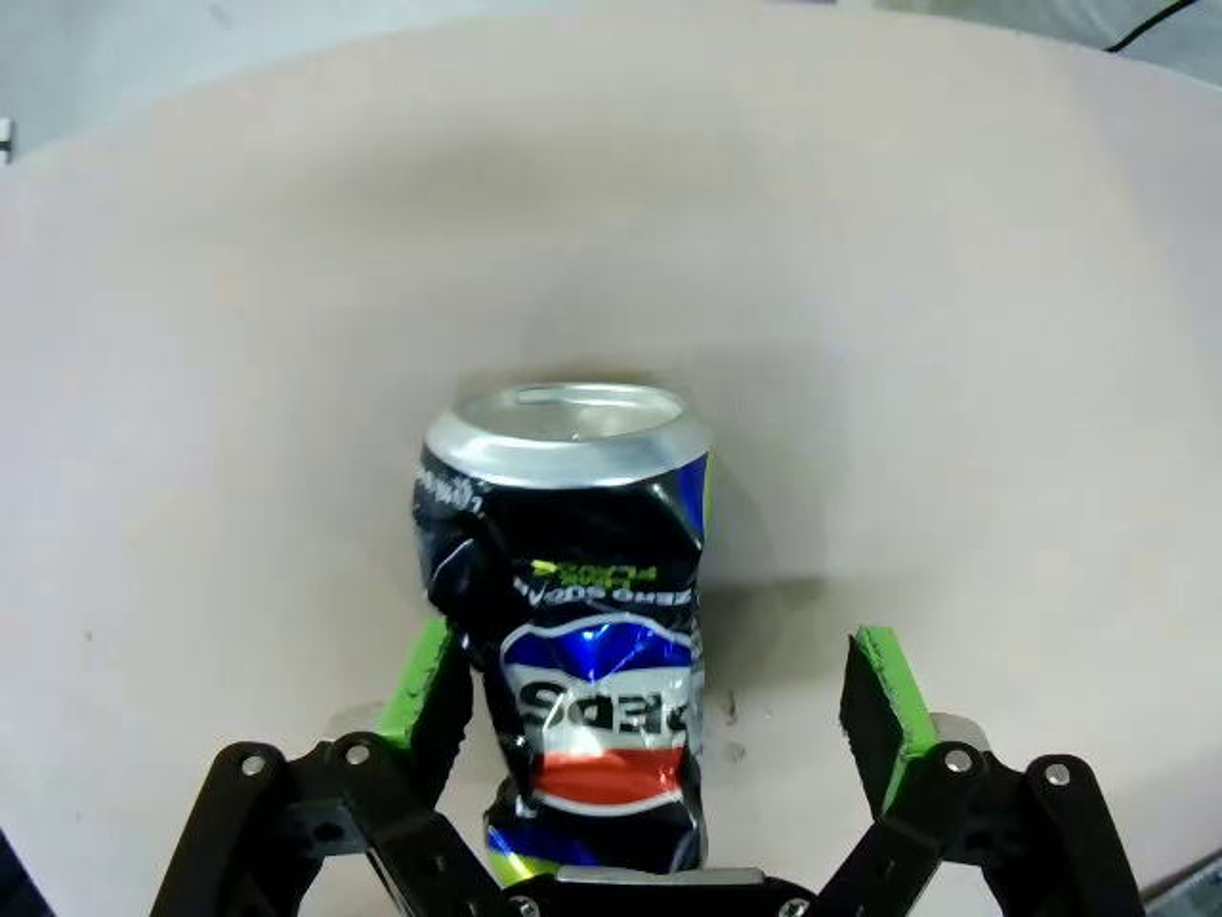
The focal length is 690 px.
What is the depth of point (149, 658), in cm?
16.3
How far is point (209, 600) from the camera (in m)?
0.158
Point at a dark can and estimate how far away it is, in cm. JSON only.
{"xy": [562, 495], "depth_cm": 11.1}
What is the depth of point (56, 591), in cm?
15.9
